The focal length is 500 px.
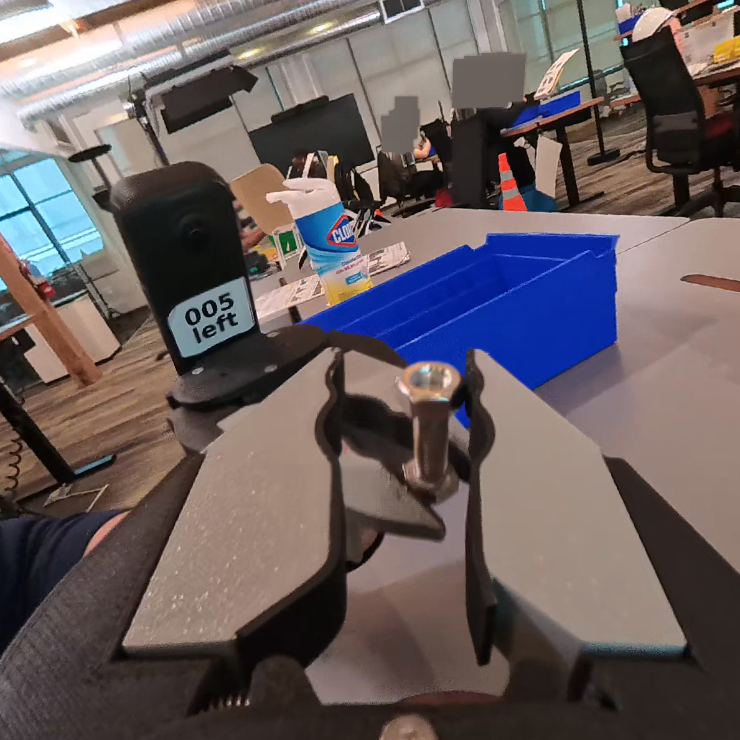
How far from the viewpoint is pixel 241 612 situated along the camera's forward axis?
0.214ft

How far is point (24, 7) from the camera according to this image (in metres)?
3.86

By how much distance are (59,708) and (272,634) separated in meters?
0.02

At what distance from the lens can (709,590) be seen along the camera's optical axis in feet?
0.21

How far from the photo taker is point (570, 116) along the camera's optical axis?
4.10 meters

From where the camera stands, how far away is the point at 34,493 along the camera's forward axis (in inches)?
116.21

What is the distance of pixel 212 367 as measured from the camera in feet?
0.78

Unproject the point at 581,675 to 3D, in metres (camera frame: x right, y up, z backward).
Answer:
(0.027, -0.039, -0.059)

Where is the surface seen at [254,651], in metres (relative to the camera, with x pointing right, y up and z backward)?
(-0.014, -0.036, -0.063)

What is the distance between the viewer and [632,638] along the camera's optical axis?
0.06 metres

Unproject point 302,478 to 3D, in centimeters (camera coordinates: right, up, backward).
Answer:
(-1.1, -1.9, -8.8)

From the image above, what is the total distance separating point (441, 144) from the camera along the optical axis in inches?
183.89

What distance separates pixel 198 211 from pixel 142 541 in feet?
0.54

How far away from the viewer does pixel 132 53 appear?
5.32 meters
